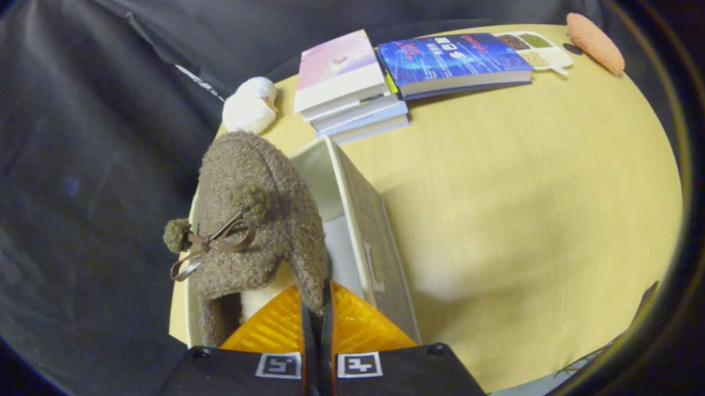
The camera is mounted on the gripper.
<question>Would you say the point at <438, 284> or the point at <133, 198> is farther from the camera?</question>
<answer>point at <133, 198></answer>
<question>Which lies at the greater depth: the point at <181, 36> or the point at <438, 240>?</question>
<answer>point at <181, 36></answer>
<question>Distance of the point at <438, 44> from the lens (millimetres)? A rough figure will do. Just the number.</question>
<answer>389</answer>
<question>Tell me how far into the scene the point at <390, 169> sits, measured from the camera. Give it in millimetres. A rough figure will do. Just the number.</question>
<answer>380</answer>
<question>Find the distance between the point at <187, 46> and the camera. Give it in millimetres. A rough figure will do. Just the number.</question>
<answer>563</answer>
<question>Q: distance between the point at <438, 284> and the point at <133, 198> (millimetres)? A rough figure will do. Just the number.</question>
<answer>750</answer>
